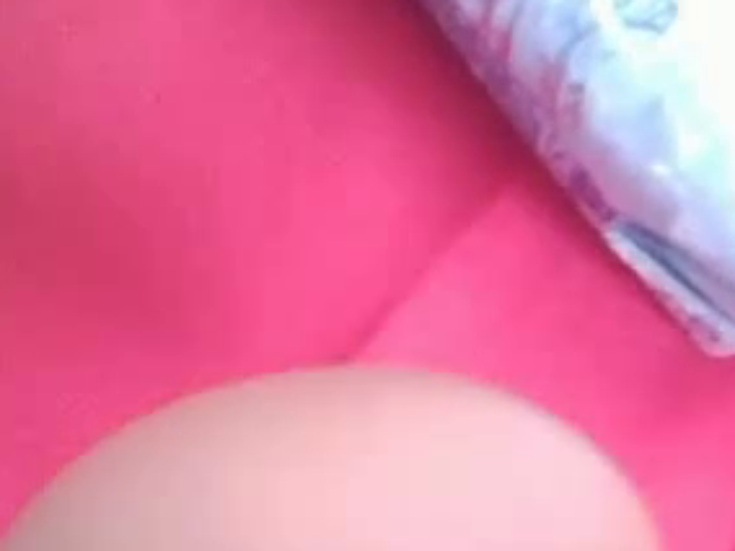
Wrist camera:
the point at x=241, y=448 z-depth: 9.5 centimetres.
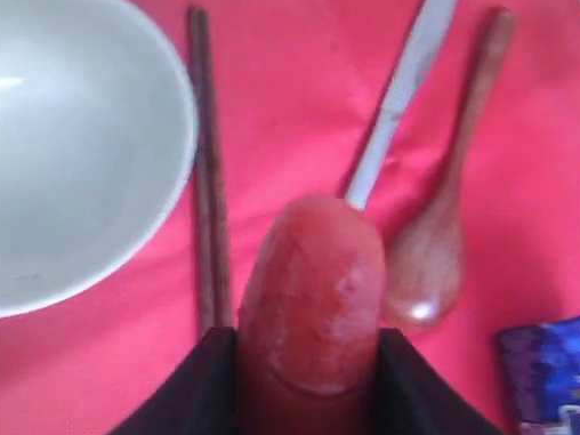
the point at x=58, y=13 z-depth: 22.5 centimetres.
